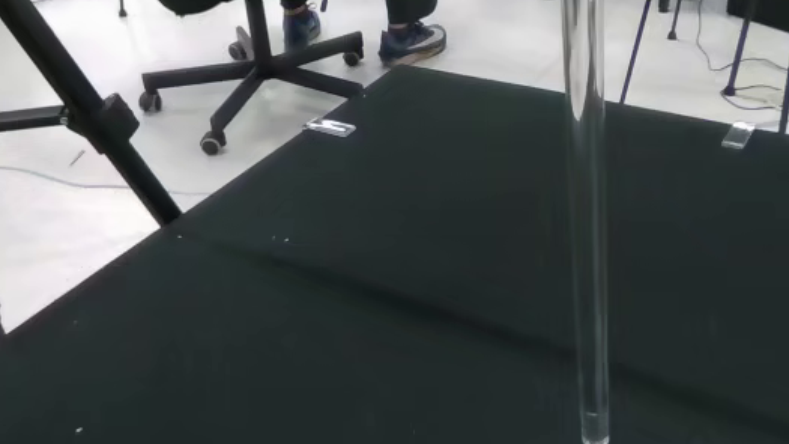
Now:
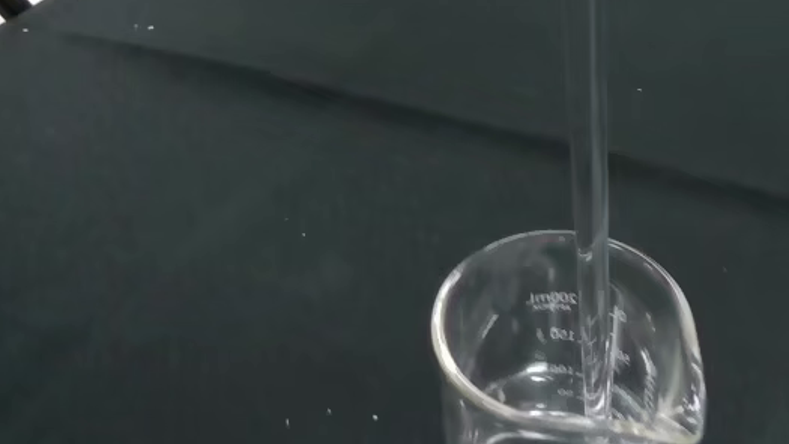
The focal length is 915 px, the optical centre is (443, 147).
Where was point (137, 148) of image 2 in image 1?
[282, 357]
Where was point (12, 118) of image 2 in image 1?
[176, 322]
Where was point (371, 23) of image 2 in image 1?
[474, 247]
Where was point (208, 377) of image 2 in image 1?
out of view
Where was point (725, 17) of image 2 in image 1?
[782, 261]
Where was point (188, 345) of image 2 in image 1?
out of view
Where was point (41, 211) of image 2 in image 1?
[206, 412]
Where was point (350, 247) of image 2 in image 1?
out of view
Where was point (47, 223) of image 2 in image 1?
[212, 424]
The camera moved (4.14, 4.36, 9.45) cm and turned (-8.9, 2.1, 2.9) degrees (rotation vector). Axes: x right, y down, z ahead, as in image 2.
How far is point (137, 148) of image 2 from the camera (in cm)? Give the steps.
Match in image 1: (282, 357)
Lens distortion: small
Without the rotation = (282, 357) rotated by (8.9, -2.1, -2.9) degrees = (259, 221)
Shift in x = 259 - 137 = 122 px
Pixels from centre = 259 - 443 = -184 px
Depth = (focal length × move right - pixels from centre × move ahead) / shift = (915 × 4.14 - (-184) × 9.45) / 122 = (3788.1 - (-1738.8)) / 122 = 5526.9 / 122 = 45.3 cm
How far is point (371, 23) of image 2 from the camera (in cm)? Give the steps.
Match in image 1: (474, 247)
Lens distortion: small
Without the rotation = (474, 247) rotated by (8.9, -2.1, -2.9) degrees = (442, 104)
Shift in y = 104 - 23 = 81 px
Pixels from centre = 104 - 147 = -43 px
Depth = (focal length × move down - pixels from centre × move ahead) / shift = (915 × 4.36 - (-43) × 9.45) / 81 = (3989.4 - (-406.35)) / 81 = 4395.75 / 81 = 54.3 cm
